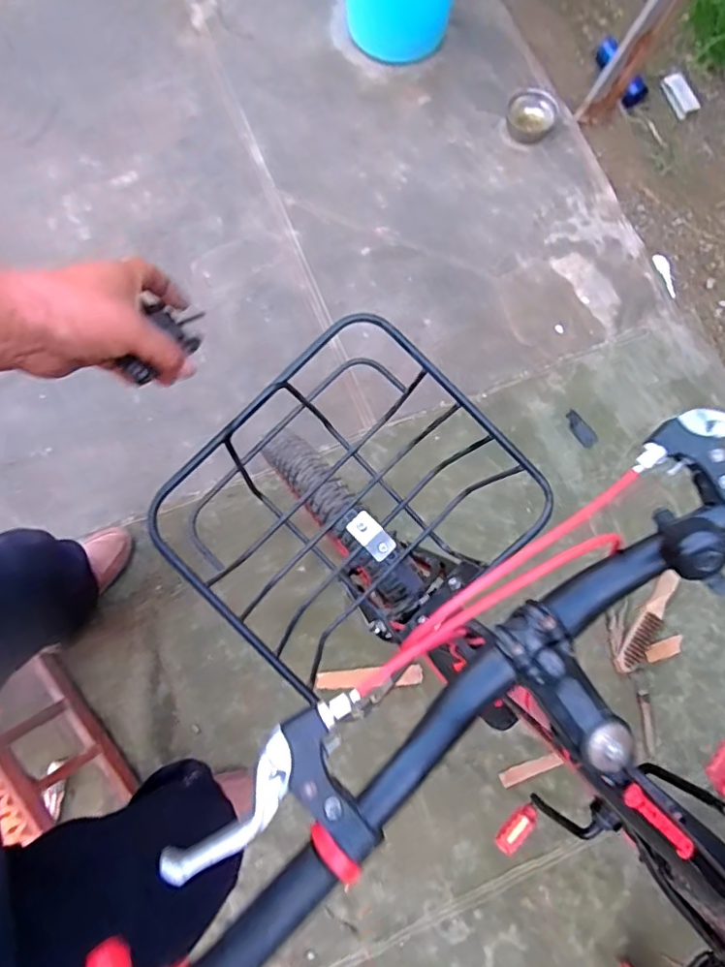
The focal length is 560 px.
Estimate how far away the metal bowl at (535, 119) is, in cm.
134.9
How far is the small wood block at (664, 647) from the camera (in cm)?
111.9
